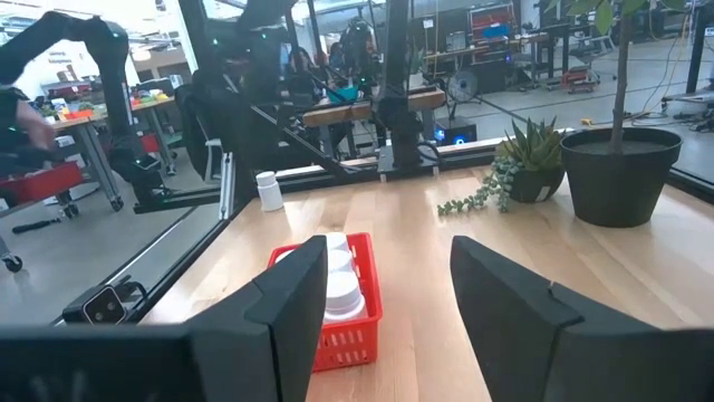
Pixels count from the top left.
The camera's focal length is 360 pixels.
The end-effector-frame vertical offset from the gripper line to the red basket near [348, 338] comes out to 14.4 centimetres down.
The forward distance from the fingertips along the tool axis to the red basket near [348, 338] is 13.1 centimetres.
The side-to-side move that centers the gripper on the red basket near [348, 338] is 1.6 centimetres to the left.
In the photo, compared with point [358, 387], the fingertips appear higher.
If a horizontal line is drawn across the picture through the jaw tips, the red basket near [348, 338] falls below it.
